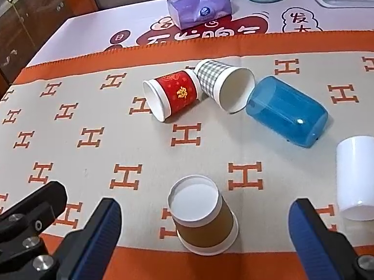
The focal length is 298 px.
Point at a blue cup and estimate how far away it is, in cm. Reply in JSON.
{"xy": [288, 118], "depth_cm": 37.8}
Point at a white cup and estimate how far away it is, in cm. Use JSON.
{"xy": [362, 176], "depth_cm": 29.6}
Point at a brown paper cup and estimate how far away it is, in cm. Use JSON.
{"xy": [204, 218], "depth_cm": 27.1}
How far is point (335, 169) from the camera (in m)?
0.364
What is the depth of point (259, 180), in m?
0.376
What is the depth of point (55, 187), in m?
0.143
